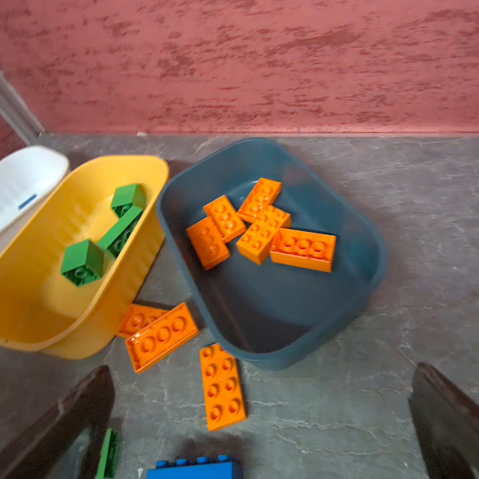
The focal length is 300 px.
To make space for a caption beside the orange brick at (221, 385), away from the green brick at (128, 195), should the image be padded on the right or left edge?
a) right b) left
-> a
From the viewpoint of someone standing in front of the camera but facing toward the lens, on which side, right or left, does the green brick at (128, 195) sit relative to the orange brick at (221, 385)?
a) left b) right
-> b
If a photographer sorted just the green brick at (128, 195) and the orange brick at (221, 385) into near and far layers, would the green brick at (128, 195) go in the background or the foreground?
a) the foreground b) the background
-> b
